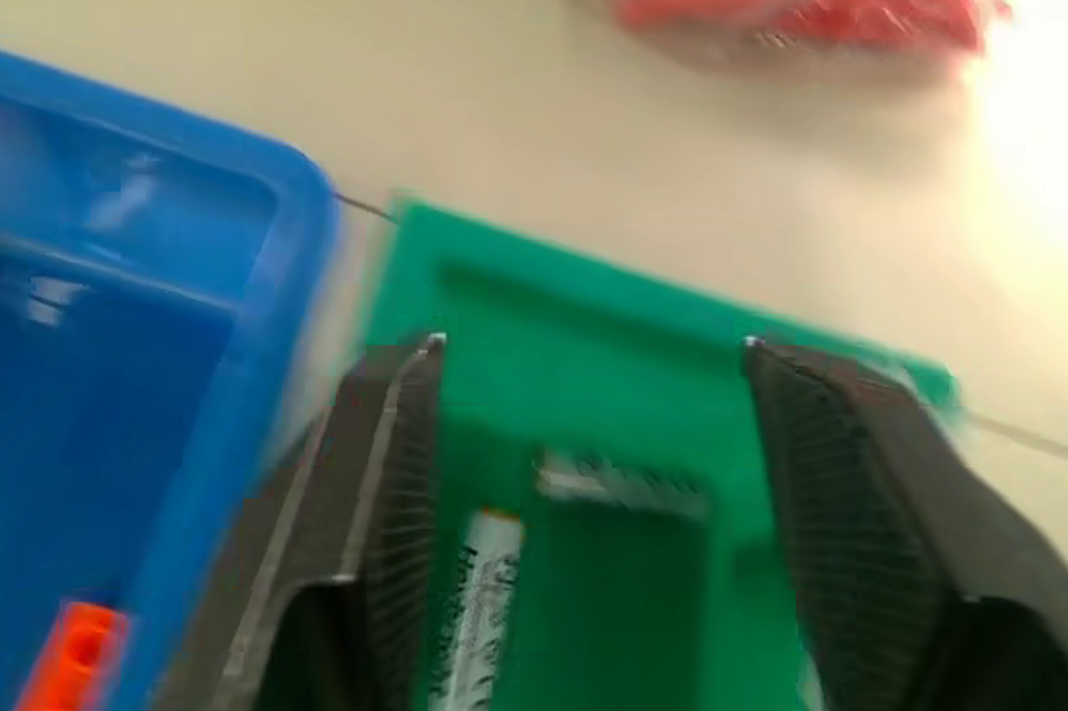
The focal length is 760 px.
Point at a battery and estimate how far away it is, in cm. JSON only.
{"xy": [468, 644], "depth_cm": 17.8}
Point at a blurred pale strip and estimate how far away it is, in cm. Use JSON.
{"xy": [616, 478], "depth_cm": 19.4}
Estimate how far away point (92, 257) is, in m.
0.183
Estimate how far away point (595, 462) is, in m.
0.193
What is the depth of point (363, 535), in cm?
6.1
